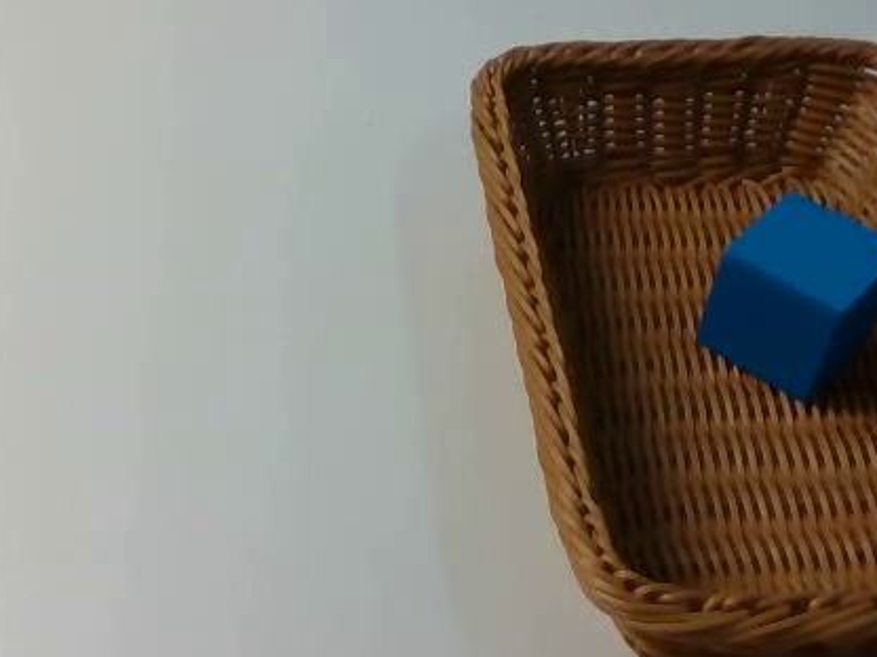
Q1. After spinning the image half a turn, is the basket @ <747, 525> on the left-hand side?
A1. yes

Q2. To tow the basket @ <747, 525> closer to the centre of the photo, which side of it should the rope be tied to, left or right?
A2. left

